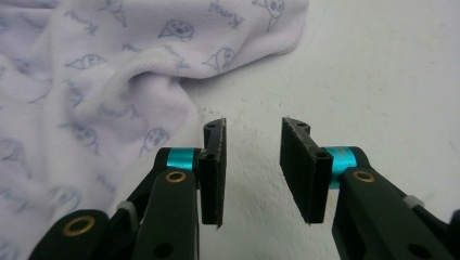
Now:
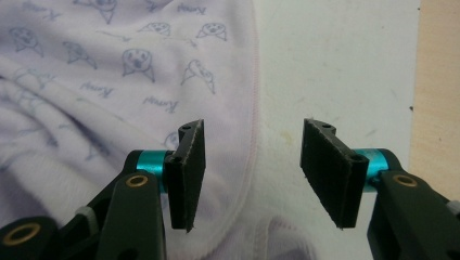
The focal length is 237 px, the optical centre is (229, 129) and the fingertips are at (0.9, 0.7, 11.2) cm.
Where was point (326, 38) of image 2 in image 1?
[368, 75]
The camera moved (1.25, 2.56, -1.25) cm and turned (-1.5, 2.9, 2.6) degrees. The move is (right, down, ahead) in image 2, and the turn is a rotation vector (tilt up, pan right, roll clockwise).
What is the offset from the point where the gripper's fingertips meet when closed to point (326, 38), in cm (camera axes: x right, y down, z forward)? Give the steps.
Match in image 1: (368, 75)
Lens distortion: small
With the camera's turn undone = (368, 75) rotated by (1.5, -2.9, -2.6) degrees = (351, 64)
Shift in y = 64 − 38 = 26 px
Pixels from centre = 64 − 129 = -65 px
Depth = (focal length × move down − pixels from centre × move ahead) / shift = (237 × 2.56 − (-65) × (-1.25)) / 26 = (606.72 − 81.25) / 26 = 525.47 / 26 = 20.2 cm
Right of the camera = (x − centre x) × depth / focal length = (326 − 229) × 20.2 / 237 = 8.3 cm
Down from the camera = (y − centre y) × depth / focal length = (38 − 129) × 20.2 / 237 = -7.8 cm
From the fingertips = (right, down, depth) − fingertips = (8.3, -7.8, 20.2) − (0.9, 0.7, 11.2) = (7.4, -8.5, 9.0) cm
Between the fingers? no
